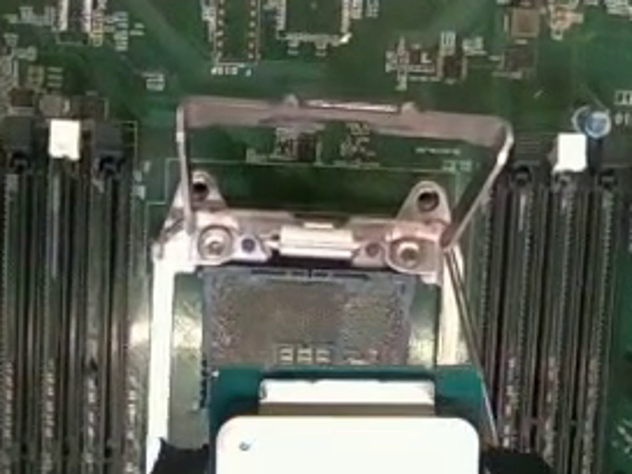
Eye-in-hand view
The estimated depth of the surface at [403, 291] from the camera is 23.0 cm.
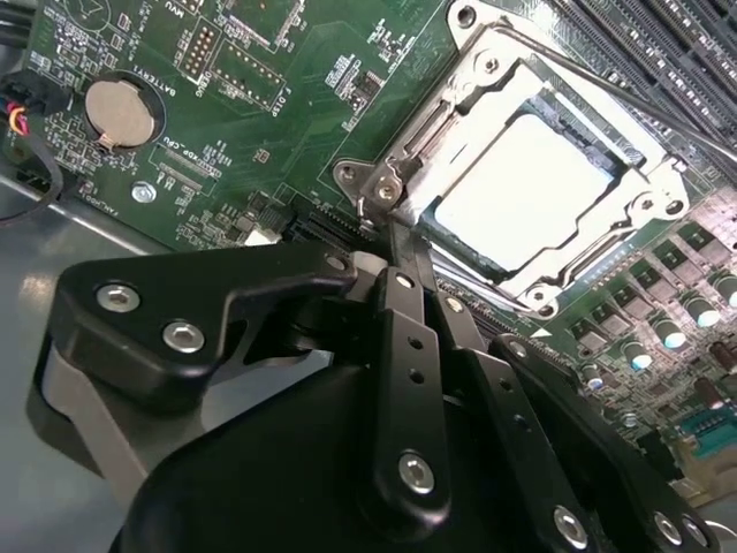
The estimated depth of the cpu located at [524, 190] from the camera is 14.3 cm.
